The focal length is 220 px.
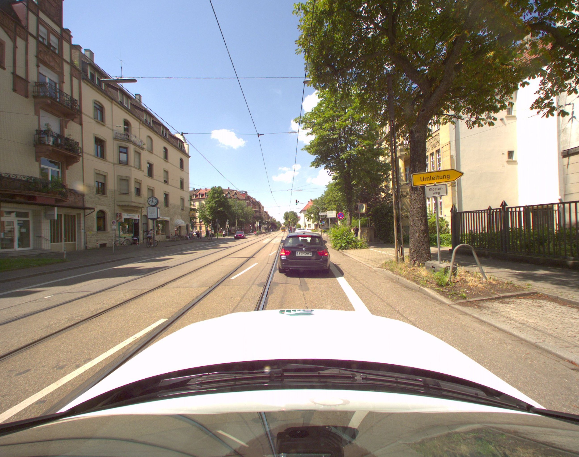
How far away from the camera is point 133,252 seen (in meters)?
17.7

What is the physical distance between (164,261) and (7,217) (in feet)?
47.7

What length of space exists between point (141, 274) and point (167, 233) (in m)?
28.1

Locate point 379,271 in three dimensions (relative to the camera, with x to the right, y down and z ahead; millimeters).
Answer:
(3118, 1585, 7854)

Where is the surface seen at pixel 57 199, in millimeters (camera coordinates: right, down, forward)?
(-17475, -2029, 16076)

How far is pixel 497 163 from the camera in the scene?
18680 millimetres

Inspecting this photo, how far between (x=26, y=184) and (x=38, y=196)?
1.18 meters

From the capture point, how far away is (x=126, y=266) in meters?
10.4

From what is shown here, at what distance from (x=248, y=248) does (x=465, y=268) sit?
14.8m

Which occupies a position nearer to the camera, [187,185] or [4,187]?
[4,187]

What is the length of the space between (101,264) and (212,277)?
32.7ft

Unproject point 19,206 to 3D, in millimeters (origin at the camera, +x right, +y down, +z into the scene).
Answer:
(-18165, -1345, 14336)

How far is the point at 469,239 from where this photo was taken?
33.0ft

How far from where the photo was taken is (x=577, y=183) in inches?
417

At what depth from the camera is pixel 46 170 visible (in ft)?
61.2

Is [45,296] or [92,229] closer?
[45,296]

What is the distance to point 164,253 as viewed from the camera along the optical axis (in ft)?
59.0

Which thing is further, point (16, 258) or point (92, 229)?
point (92, 229)

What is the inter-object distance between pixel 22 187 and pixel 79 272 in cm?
1132

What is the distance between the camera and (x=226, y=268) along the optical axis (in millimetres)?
8580

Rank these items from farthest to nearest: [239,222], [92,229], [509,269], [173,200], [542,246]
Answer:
[239,222], [173,200], [92,229], [542,246], [509,269]

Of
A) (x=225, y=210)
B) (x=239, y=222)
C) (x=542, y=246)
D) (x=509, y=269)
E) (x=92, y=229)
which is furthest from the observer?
(x=239, y=222)

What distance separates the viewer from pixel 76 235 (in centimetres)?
1853
